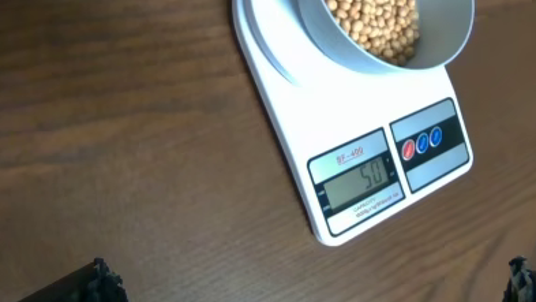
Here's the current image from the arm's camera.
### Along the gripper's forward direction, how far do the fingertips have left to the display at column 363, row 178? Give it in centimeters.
It's 19.6 cm.

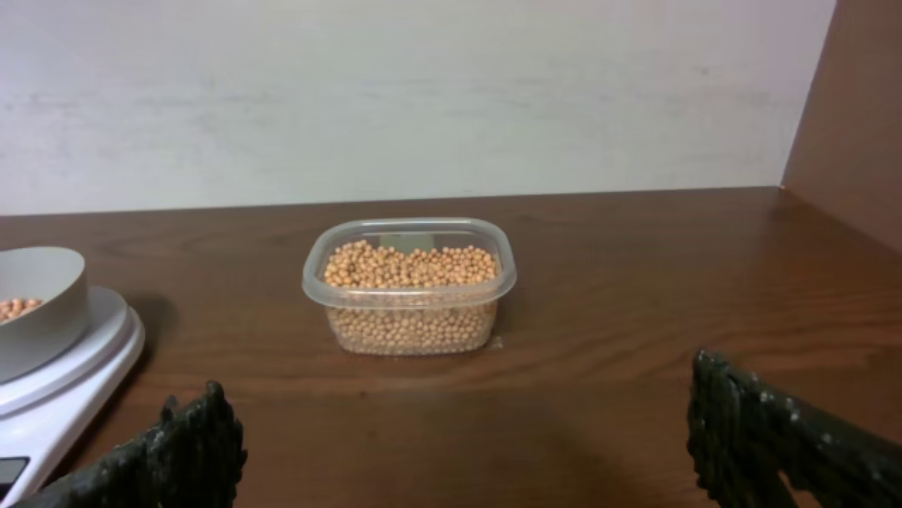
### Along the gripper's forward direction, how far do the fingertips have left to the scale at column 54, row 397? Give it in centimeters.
It's 16.3 cm.

